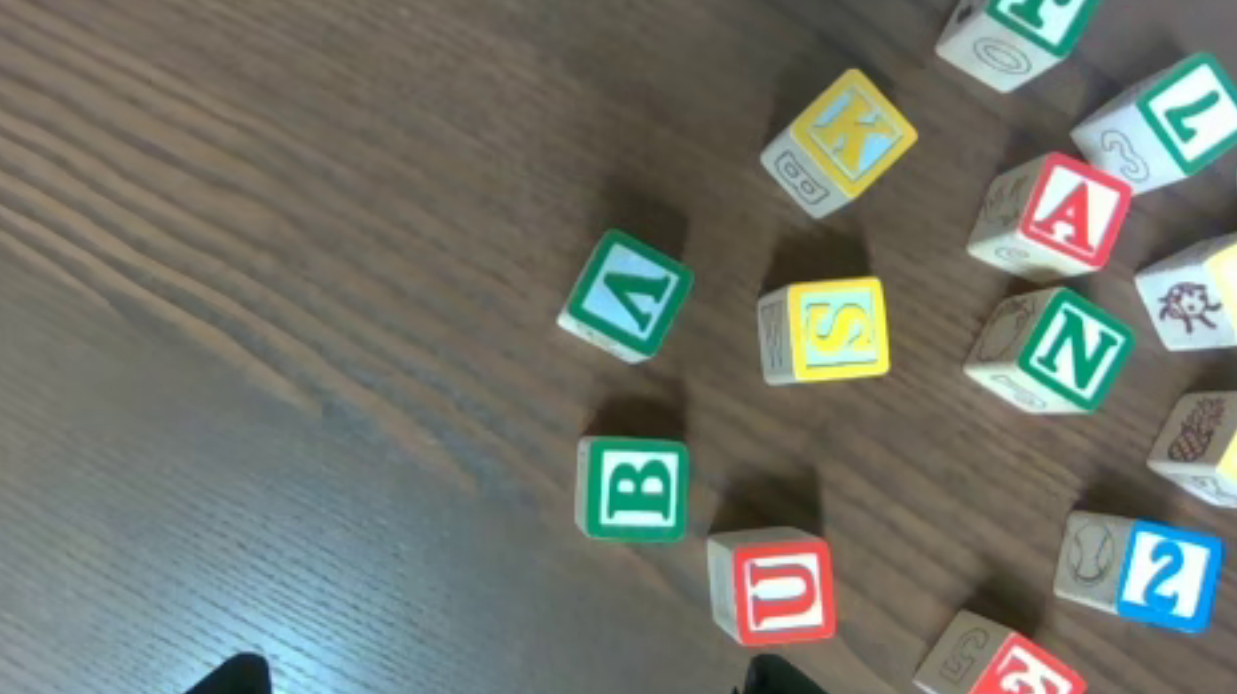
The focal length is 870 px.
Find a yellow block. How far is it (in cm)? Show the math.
Position in the image: (855, 134)
Edges: (820, 98), (886, 168)
Apparent size = √((886 - 820)² + (168 - 98)²) = 96 px
True size ≈ 2.9 cm
Distance from the camera = focal length · true size / apparent size = 870 · 2.9 / 96 = 26.3 cm
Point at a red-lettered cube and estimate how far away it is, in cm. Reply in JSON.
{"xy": [772, 575], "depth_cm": 26.1}
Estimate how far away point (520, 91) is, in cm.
29.3
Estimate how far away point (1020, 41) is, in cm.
26.9
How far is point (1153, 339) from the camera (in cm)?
29.5
